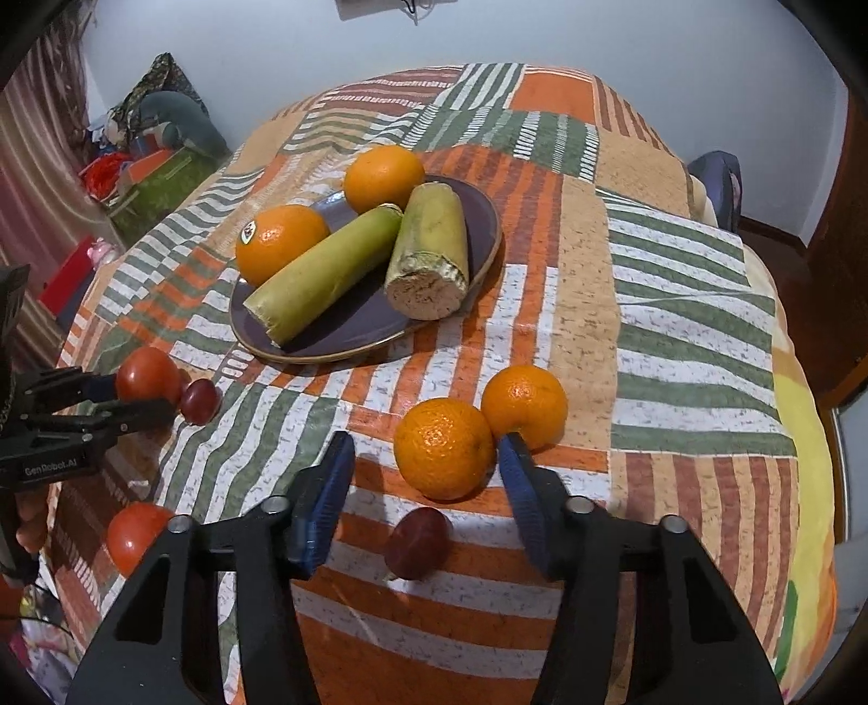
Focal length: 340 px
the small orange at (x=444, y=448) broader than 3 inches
No
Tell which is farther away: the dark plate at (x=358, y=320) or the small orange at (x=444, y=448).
dark plate
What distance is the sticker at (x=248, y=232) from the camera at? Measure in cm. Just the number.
18
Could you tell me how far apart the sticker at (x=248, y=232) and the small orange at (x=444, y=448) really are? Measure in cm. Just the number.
17
